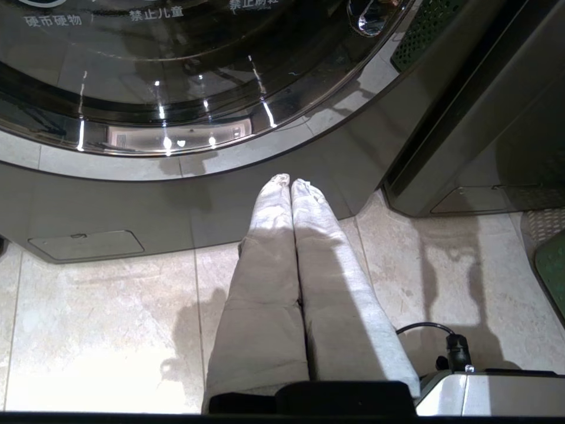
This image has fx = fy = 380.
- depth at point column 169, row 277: 73.0 cm
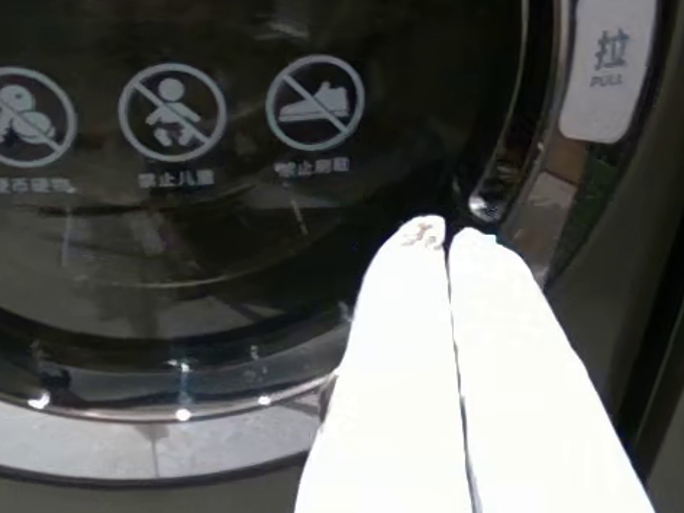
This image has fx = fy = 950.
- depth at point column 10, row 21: 45.5 cm
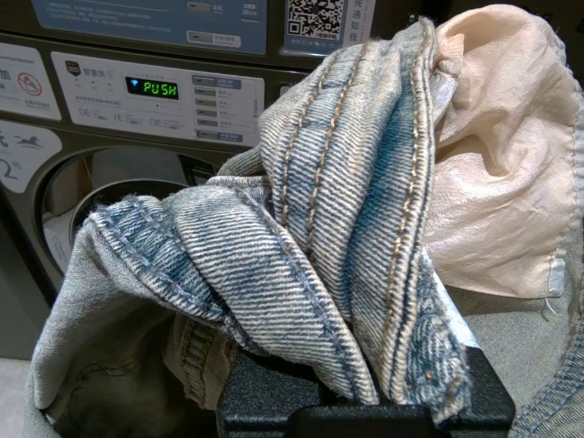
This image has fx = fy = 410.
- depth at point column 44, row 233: 81.4 cm
